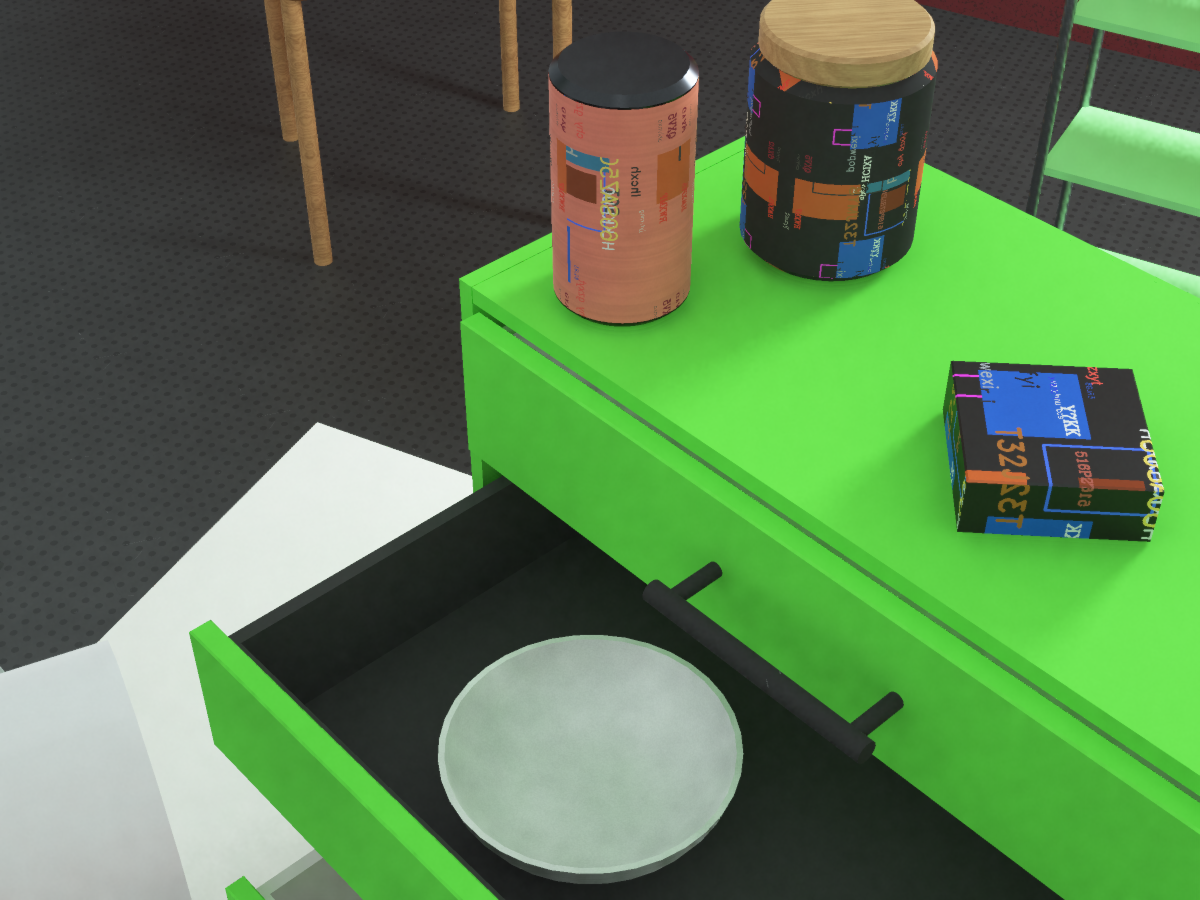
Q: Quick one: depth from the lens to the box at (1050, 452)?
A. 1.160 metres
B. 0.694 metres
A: B
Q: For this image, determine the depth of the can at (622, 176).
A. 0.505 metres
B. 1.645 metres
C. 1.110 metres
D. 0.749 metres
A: D
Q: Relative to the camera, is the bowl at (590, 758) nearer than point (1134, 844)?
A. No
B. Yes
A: A
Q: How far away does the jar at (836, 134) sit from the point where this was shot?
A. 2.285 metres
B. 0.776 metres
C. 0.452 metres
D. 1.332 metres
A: B
